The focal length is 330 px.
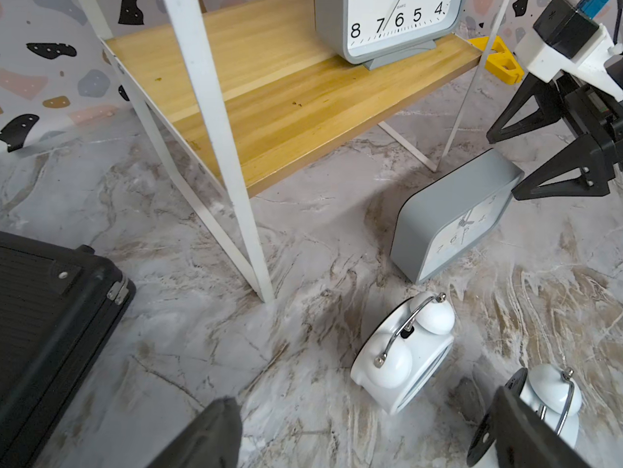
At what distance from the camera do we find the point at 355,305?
1.141 ft

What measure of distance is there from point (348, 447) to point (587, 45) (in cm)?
34.9

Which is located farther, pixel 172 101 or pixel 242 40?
pixel 242 40

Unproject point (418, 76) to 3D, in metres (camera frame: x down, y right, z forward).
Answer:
(-0.134, 0.098, 0.285)

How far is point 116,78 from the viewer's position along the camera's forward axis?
498mm

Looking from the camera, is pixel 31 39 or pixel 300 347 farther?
pixel 31 39

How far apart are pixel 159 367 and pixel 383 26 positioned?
0.34m

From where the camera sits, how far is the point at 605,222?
392 millimetres

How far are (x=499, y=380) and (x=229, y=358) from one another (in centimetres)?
26.1

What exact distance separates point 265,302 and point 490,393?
0.774 feet

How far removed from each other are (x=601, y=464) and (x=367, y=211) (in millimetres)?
327

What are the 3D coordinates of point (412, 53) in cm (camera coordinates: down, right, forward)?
(-16.1, 9.7, 29.8)

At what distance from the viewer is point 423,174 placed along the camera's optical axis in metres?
0.44

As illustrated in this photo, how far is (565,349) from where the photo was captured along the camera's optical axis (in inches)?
12.33

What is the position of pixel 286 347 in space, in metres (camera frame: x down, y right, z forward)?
(0.102, -0.020, 0.329)

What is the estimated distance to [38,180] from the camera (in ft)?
1.44

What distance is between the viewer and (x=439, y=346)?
240 mm

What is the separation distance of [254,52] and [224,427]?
0.28 metres

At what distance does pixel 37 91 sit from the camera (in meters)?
0.46

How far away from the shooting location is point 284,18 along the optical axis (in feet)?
1.07

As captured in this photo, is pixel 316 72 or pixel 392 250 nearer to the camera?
pixel 316 72

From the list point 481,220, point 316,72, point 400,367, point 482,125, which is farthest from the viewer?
point 482,125

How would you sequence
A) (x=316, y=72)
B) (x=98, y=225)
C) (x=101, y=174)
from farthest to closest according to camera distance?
(x=101, y=174), (x=98, y=225), (x=316, y=72)
